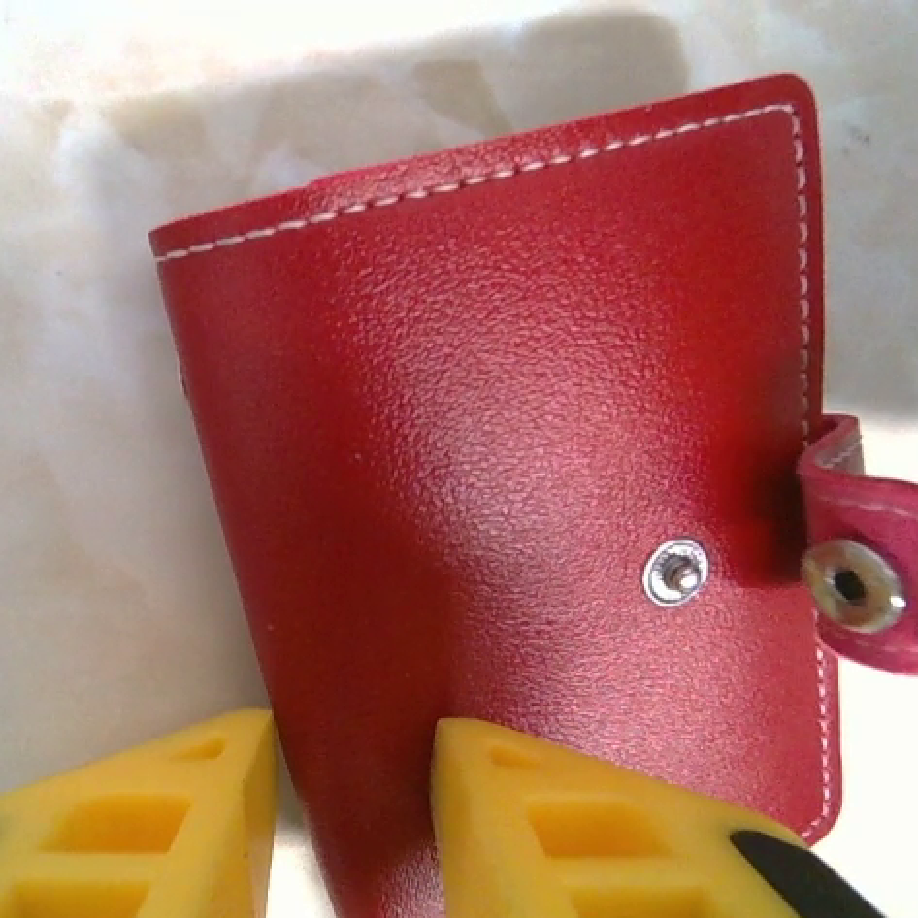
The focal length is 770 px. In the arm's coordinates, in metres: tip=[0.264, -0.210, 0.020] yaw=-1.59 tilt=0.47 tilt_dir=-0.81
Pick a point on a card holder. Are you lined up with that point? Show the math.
Card holder: pixel (501, 466)
Where the gripper would land: (358, 751)
Error right in the image ≈ 0.012 m
Error up in the image ≈ 0.036 m
Image right, in the arm's axes = (cos(yaw), sin(yaw)) = (cos(-1.59), sin(-1.59)) = (-0.019, -1.000)
Image up, in the arm's axes = (-sin(yaw), cos(yaw)) = (1.000, -0.019)
Move = error right × image right + error up × image up = 0.012 × (-0.019, -1.000) + 0.036 × (1.000, -0.019) = (0.036, -0.013) m
New position = tip + move = (0.264, -0.210) + (0.036, -0.013) = (0.300, -0.223) m
Distance to move = √(0.036² + (-0.013)²) = 0.038 m
Lined up (within 0.02 m)? 0.038 ≥ 0.02, so no
